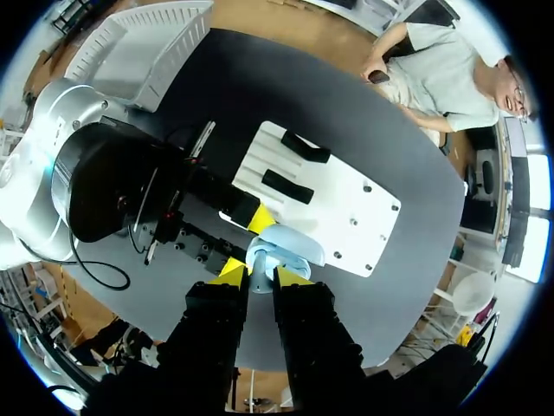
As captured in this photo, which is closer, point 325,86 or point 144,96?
point 144,96

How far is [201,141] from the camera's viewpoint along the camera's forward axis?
124mm

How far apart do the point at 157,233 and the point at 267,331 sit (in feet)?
0.97

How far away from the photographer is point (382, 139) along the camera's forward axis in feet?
0.93

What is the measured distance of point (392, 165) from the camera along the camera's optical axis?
0.947ft

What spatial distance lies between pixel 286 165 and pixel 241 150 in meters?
0.07

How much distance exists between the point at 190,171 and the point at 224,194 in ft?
0.09

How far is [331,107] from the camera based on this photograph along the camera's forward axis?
10.62 inches

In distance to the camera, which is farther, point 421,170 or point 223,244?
point 421,170

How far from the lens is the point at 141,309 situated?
0.860ft

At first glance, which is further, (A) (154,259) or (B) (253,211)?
(A) (154,259)

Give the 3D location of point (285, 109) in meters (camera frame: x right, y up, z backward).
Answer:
(0.028, 0.146, -0.263)

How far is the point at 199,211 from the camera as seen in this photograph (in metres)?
0.26

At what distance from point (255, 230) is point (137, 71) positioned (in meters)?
0.39

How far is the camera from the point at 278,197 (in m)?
0.26

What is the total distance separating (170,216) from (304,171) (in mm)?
198

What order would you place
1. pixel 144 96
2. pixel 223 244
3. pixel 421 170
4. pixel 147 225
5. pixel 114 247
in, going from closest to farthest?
pixel 147 225 → pixel 223 244 → pixel 144 96 → pixel 114 247 → pixel 421 170

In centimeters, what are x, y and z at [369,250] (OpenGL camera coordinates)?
(18.5, -8.7, -28.8)

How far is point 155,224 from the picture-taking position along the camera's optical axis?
11.6cm

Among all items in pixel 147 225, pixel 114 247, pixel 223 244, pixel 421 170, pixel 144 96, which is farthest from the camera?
pixel 421 170

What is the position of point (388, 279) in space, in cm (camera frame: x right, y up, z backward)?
(26.2, -16.7, -30.8)

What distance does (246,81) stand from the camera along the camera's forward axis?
25.3 centimetres

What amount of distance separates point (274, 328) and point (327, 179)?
28.6cm
